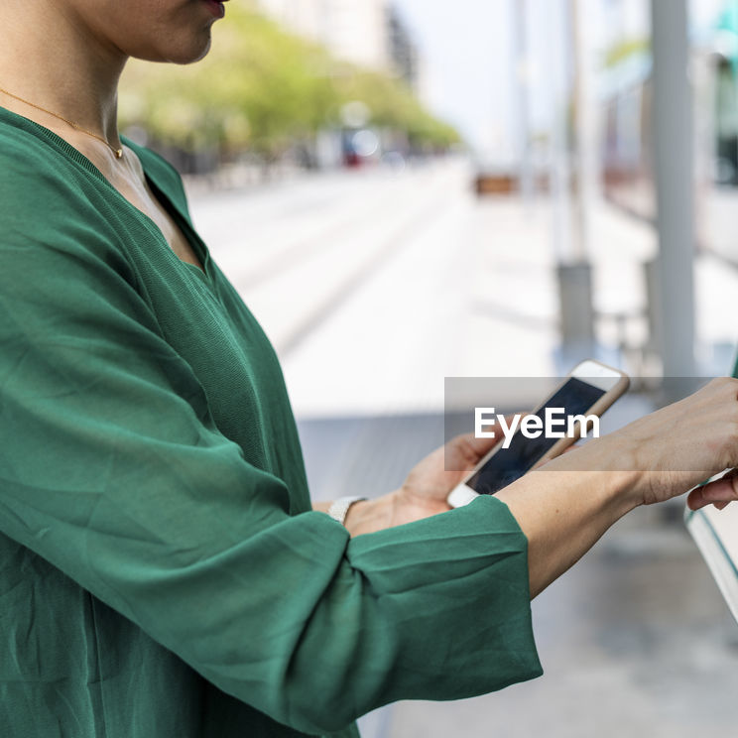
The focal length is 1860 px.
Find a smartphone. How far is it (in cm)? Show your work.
Position in the image: (548, 429)
Endpoints: (452, 506), (620, 371)
Apparent size = √((620 − 452)² + (506 − 371)²) = 216 px
Physical size ≈ 13.3 cm
Distance = focal length × physical size ÷ apparent size = 1860 × 13.3 ÷ 216 = 114.5 cm
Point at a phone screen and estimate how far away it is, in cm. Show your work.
Position in the image: (532, 447)
Endpoints: (476, 492), (595, 385)
Apparent size = √((595 − 476)² + (492 − 385)²) = 160 px
Physical size ≈ 10.0 cm
Distance = focal length × physical size ÷ apparent size = 1860 × 10.0 ÷ 160 = 116.2 cm
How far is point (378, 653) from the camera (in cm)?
85.9
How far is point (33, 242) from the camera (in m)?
0.847
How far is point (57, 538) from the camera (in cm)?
85.0
